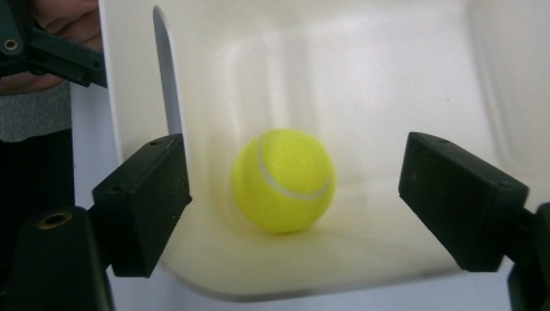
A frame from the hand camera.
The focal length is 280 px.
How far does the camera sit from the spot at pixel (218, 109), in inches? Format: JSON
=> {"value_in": 9.0}
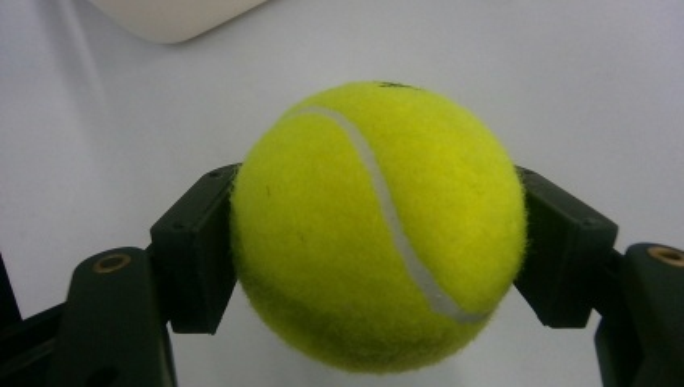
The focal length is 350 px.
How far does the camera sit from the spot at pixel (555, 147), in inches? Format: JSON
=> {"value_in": 7.7}
